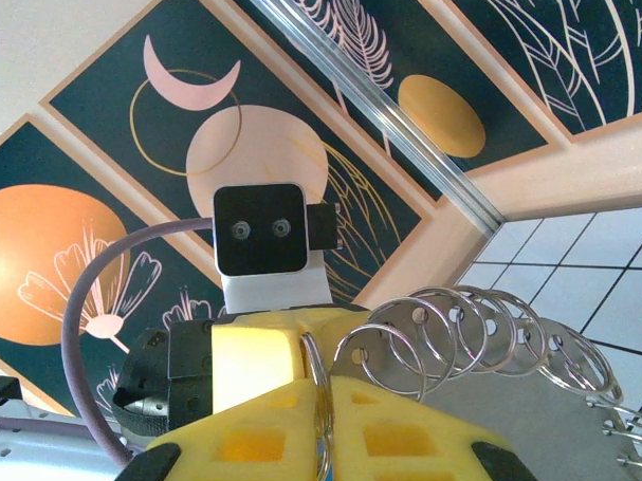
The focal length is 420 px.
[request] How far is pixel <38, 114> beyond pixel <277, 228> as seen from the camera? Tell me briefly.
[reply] Around 47.9 centimetres, I think.
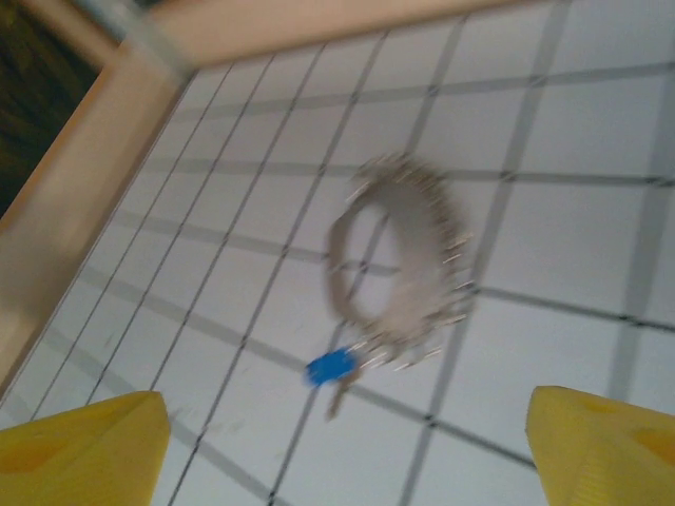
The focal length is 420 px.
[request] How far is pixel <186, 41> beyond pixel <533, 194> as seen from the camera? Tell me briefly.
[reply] Around 39.8 centimetres, I think.
